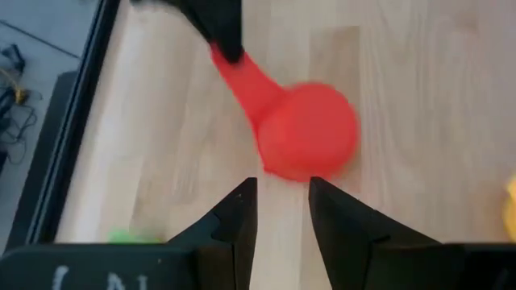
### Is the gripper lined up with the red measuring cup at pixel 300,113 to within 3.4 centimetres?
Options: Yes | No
Yes

